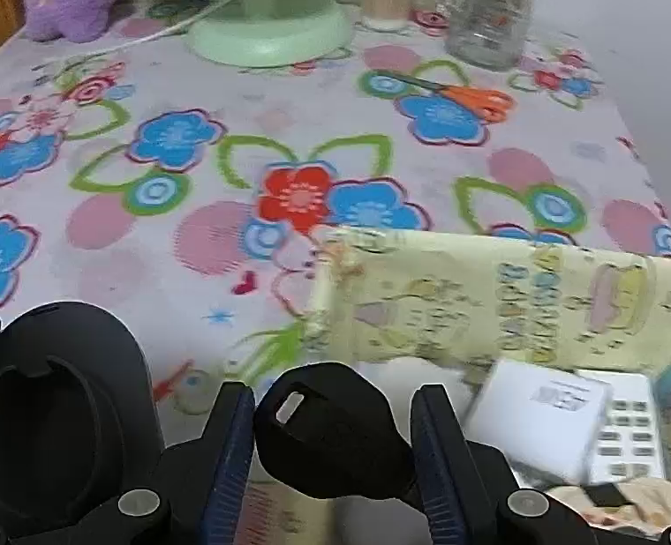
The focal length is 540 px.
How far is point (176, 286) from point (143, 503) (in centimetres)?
25.0

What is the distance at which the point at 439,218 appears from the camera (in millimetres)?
356

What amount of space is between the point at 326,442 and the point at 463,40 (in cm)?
46.8

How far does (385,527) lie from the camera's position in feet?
0.698

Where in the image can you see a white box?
[539,407]

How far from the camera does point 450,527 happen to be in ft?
0.258

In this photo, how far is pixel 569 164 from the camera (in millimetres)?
402

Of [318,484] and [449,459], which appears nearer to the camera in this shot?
[449,459]

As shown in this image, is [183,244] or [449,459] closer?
[449,459]

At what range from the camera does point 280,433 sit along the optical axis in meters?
0.117

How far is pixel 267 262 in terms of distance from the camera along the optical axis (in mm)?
329

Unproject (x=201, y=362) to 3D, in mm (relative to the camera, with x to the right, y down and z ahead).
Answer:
(-71, 49, 283)

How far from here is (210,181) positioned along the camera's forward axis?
1.238 feet

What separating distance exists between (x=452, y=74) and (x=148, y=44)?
1.045ft

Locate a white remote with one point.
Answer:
(629, 437)

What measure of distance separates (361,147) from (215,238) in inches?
5.33

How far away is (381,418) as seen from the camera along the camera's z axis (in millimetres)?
120

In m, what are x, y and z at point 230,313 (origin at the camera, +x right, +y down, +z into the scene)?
(-0.059, 0.023, 0.305)

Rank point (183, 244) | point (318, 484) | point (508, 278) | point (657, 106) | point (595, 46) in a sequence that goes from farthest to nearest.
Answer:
point (657, 106), point (595, 46), point (183, 244), point (508, 278), point (318, 484)
